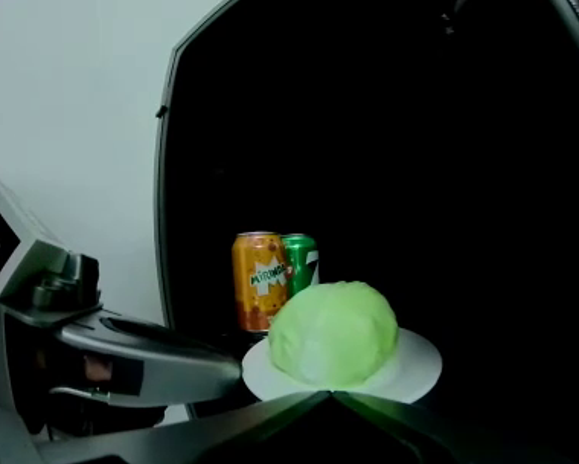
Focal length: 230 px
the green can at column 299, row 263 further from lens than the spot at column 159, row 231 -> yep
